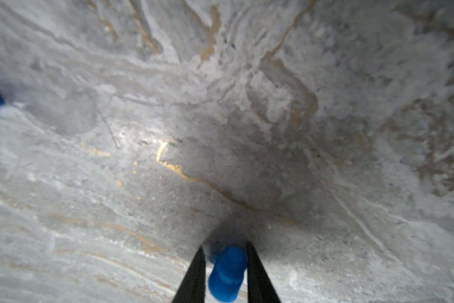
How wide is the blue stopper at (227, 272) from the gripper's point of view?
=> 15 mm
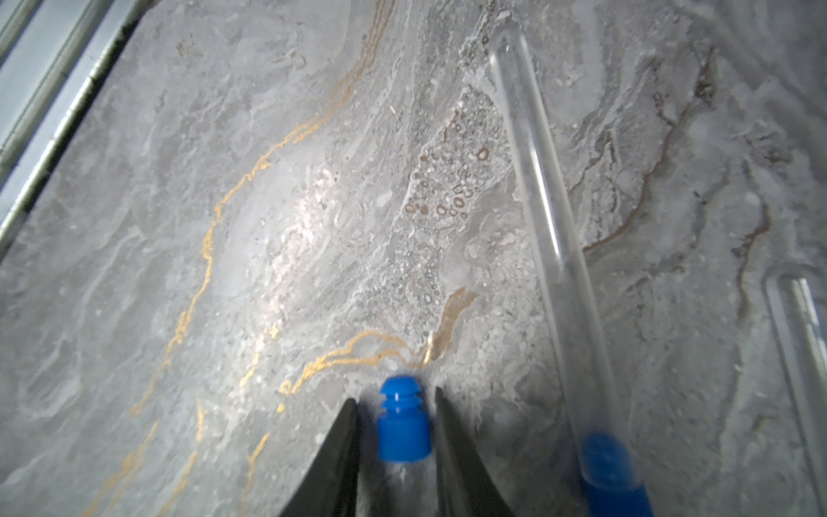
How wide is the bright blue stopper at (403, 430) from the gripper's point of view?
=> 16 mm
